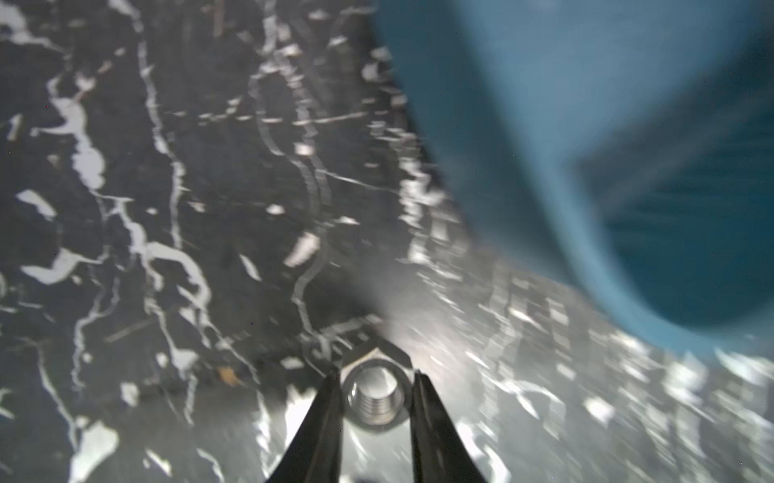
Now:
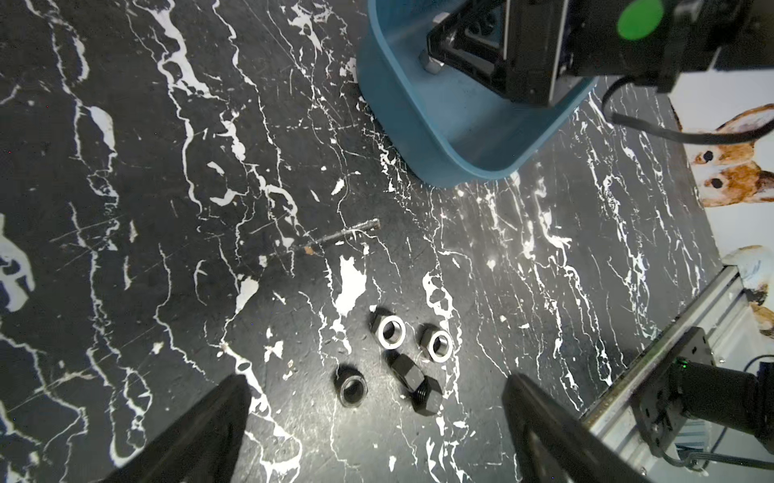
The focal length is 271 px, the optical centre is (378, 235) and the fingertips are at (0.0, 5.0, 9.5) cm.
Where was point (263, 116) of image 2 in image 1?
[148, 89]
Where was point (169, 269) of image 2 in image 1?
out of view
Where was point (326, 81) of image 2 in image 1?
[302, 9]
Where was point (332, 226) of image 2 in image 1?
[279, 330]
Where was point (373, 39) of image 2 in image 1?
out of view
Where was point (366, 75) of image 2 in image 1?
[396, 0]
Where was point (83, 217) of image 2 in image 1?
out of view
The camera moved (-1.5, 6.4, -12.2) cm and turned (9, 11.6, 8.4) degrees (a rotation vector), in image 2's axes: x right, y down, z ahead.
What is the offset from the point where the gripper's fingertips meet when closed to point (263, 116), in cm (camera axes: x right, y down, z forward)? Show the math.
In image 1: (148, 89)
Lens distortion: small
Without the rotation = (148, 89) rotated by (-9, -11.6, -8.4) degrees = (34, 157)
Disparity in x = 34 − 263 = -229 px
Pixels from centre = 34 − 378 = -344 px
Depth = (focal length × move right − pixels from centre × move ahead) / disparity = (271 × (-1.5) − (-344) × (-12.2)) / (-229) = (-406.5 − 4196.8) / (-229) = -4603.3 / (-229) = 20.1 cm
Right of the camera ≈ -8.6 cm
Down from the camera ≈ -8.3 cm
From the fingertips = (right, down, depth) − fingertips = (-8.6, -8.3, 20.1) − (0.0, 5.0, 9.5) = (-8.6, -13.3, 10.6) cm
Would closing now pinch that exact spot? no
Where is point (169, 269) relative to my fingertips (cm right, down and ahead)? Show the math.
In image 1: out of view, so can't triangulate
Estimated depth ≈ 16.9 cm
Right of the camera = (x − centre x) × depth / focal length = (169 − 378) × 16.9 / 271 = -13.0 cm
Down from the camera = (y − centre y) × depth / focal length = (269 − 235) × 16.9 / 271 = 2.1 cm
From the fingertips = (right, down, depth) − fingertips = (-13.0, 2.1, 16.9) − (0.0, 5.0, 9.5) = (-13.0, -2.9, 7.4) cm
Would closing now pinch that exact spot? no
